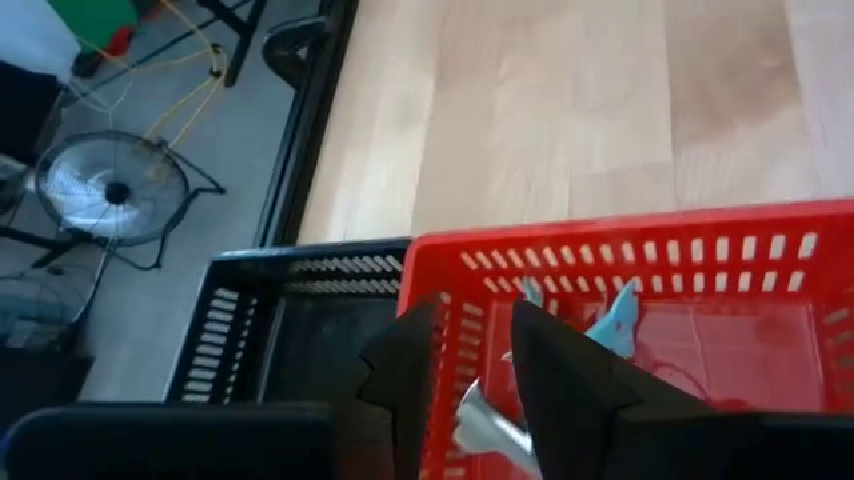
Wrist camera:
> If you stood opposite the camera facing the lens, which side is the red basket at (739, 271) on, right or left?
Left.
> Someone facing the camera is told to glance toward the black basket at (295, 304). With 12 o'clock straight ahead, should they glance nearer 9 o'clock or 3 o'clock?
3 o'clock.
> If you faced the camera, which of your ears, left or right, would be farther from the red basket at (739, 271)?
Right.
